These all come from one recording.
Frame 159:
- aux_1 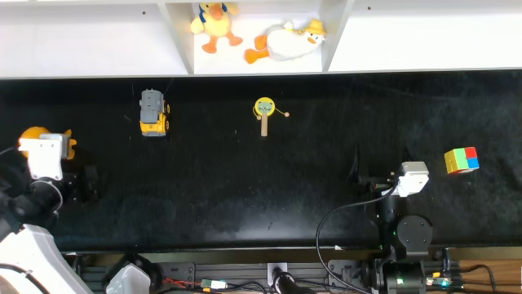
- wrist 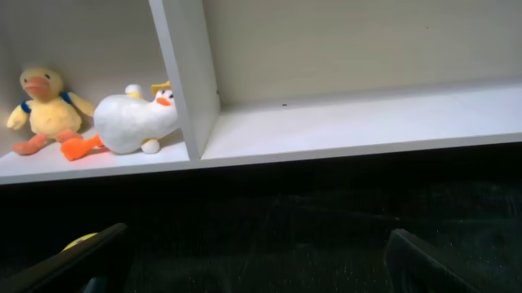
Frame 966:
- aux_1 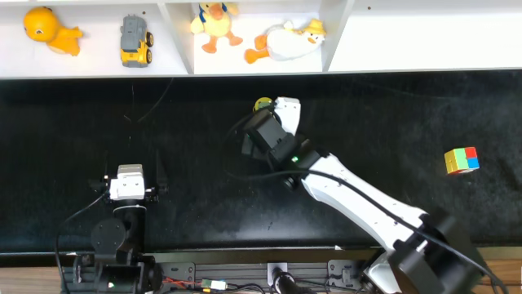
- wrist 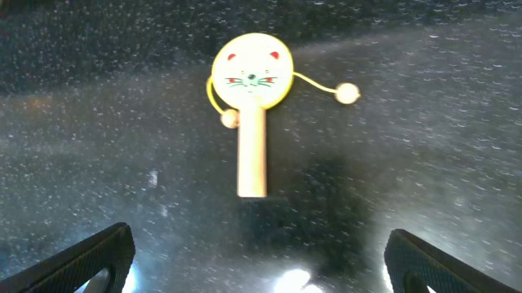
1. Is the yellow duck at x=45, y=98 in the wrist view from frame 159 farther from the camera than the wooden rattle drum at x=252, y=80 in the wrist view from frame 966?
yes
